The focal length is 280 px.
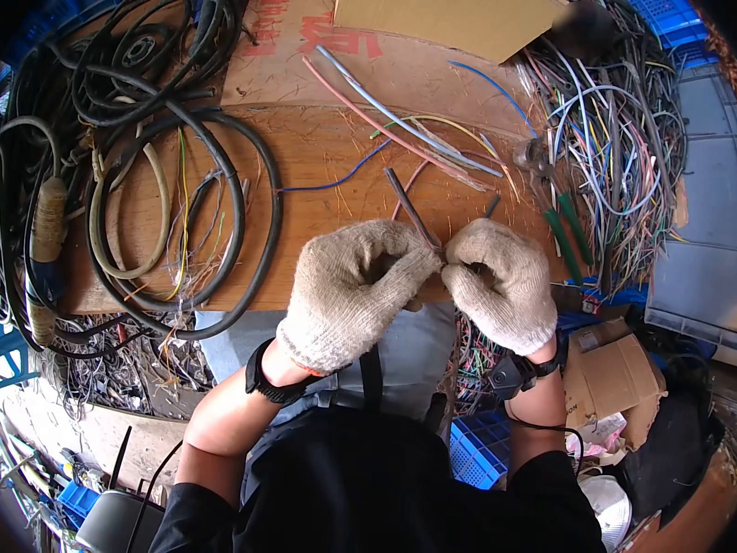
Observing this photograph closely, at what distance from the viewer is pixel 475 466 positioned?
2.643ft

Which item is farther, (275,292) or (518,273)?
(275,292)

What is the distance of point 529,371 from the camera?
232mm

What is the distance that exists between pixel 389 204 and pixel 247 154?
139mm

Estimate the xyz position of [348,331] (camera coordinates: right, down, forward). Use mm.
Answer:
(-13, 36, 182)

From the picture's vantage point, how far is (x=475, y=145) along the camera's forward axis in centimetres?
26.5

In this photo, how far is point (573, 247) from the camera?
31.4 cm

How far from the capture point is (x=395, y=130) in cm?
24.4

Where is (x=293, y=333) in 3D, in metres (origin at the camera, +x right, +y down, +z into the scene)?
(-0.054, 0.040, 0.194)

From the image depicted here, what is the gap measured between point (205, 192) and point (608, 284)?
1.817 ft

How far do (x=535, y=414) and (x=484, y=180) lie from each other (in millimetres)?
296

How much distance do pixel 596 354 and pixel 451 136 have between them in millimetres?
978

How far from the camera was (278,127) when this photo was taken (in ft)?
0.731

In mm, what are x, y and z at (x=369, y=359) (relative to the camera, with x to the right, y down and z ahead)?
(1, 124, 408)

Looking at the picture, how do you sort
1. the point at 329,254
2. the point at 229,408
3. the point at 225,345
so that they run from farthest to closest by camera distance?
the point at 225,345, the point at 229,408, the point at 329,254

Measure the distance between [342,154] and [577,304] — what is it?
1539mm

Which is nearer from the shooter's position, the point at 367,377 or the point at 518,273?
the point at 518,273

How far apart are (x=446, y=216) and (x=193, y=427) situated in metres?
0.366

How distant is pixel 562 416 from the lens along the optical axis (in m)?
0.287

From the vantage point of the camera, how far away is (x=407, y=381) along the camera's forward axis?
1.392ft

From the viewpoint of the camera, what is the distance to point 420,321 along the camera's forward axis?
0.449 metres

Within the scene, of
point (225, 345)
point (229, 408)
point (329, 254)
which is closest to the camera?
point (329, 254)
